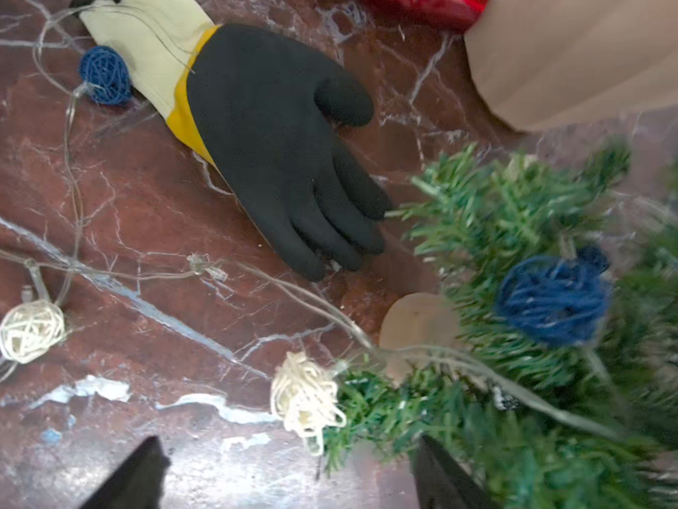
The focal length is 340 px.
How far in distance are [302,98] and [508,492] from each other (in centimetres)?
22.6

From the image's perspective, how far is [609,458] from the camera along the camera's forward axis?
141mm

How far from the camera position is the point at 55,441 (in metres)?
0.184

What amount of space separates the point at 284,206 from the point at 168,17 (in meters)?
0.138

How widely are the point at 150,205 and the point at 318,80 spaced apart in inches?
5.57

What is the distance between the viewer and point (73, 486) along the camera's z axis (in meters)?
0.188

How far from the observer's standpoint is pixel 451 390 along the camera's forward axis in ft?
0.574

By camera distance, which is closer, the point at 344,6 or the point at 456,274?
the point at 456,274

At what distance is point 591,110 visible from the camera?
0.314m

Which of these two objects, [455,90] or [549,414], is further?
[455,90]

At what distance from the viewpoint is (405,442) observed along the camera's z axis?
164mm

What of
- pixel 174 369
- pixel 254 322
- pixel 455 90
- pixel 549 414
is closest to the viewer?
pixel 549 414

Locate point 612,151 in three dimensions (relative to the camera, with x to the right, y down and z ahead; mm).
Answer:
(153, -55, 224)

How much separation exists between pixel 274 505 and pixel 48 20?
34.4cm

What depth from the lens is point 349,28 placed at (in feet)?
0.961

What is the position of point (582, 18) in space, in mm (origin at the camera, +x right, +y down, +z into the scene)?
(160, -148, 260)

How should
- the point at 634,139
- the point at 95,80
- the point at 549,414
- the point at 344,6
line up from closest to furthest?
the point at 549,414 → the point at 95,80 → the point at 344,6 → the point at 634,139

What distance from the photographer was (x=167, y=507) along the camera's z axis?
0.214 m

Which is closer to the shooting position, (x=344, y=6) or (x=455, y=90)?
(x=344, y=6)

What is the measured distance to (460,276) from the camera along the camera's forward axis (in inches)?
6.64

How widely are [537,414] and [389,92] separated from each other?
0.250 m

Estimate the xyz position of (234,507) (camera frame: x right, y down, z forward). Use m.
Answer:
(-0.076, 0.170, 0.236)

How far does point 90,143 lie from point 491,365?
0.839 feet
